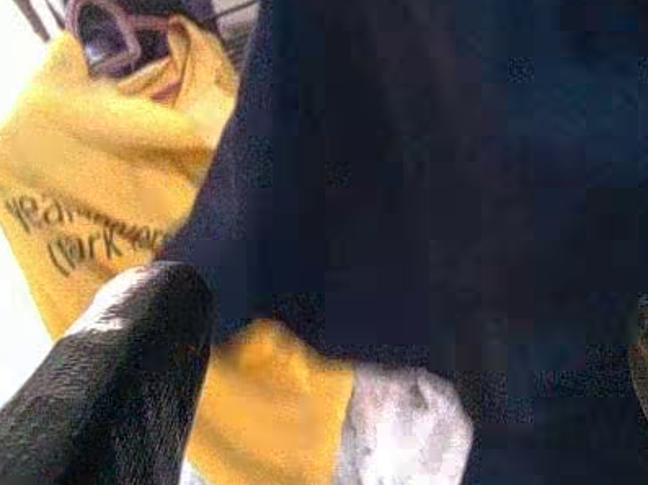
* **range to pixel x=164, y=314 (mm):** 85
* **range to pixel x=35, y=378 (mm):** 70
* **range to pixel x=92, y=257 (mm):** 536
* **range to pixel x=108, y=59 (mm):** 575
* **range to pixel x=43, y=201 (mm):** 517
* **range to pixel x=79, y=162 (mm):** 534
